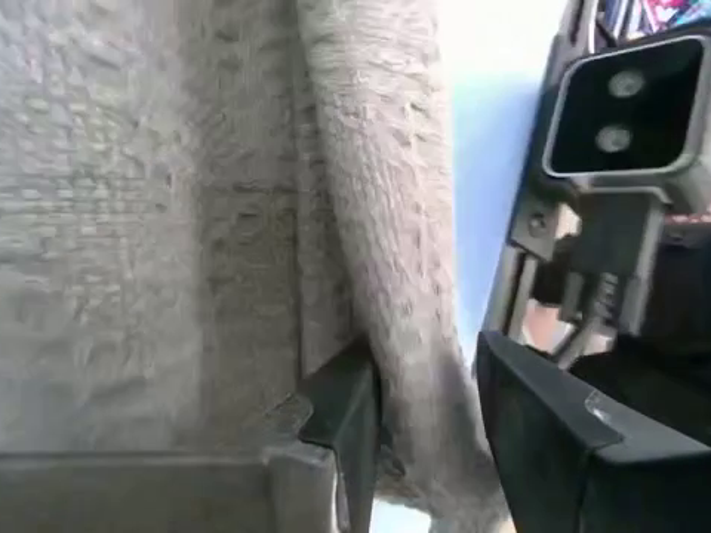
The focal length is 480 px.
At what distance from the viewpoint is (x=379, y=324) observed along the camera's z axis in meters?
0.09

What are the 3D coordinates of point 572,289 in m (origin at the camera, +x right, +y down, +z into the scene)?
(0.068, 0.007, 0.146)

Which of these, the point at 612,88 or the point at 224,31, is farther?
the point at 612,88

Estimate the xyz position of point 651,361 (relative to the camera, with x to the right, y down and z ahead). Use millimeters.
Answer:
(411, 133, 637)

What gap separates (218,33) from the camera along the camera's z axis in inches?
3.83

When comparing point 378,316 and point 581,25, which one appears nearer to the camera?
point 378,316

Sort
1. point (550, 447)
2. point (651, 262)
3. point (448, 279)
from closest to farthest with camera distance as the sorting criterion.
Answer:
point (550, 447) < point (448, 279) < point (651, 262)

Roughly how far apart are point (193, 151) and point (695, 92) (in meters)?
0.13

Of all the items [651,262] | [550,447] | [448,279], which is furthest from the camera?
[651,262]

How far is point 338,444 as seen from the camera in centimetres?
6.0

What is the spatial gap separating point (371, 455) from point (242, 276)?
4.5 cm

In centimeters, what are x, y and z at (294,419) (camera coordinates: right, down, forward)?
(-0.8, 2.1, 6.6)

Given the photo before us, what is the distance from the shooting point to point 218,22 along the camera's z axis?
9.7cm

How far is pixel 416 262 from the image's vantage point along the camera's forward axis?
0.09 metres

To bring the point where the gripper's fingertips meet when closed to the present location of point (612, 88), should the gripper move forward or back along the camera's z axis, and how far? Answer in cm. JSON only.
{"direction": "forward", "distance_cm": 3.4}

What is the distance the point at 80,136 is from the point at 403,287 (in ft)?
0.20

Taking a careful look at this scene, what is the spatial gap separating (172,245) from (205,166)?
0.02 metres

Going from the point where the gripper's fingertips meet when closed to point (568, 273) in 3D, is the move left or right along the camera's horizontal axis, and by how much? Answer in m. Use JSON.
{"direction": "right", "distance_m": 0.052}

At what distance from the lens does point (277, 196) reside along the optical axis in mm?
105

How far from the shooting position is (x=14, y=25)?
0.258 feet

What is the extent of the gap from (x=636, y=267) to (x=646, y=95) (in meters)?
0.05

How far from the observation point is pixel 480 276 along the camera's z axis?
0.15 meters

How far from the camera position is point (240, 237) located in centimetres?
10.2

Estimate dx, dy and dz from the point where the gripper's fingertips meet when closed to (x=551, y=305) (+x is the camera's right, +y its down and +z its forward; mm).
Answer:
(49, -7, 49)

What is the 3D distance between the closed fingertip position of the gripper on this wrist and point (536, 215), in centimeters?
7.8

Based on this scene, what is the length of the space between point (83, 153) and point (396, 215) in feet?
0.18

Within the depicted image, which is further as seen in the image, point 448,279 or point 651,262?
point 651,262
